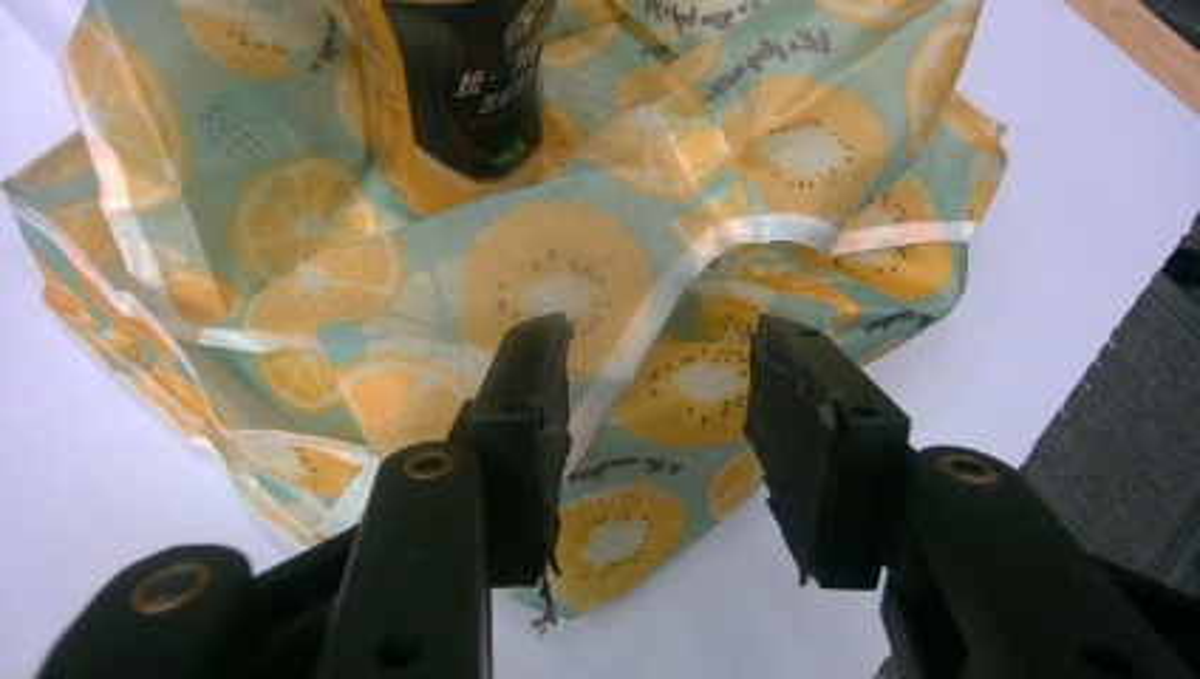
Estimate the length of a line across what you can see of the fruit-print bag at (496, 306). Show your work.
True size ≈ 28.5 cm
Edges: (52, 306), (949, 306)
Size in the image = 949 - 52 = 897 px
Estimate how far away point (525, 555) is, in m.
0.079
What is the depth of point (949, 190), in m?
0.196
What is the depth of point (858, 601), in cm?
21.8
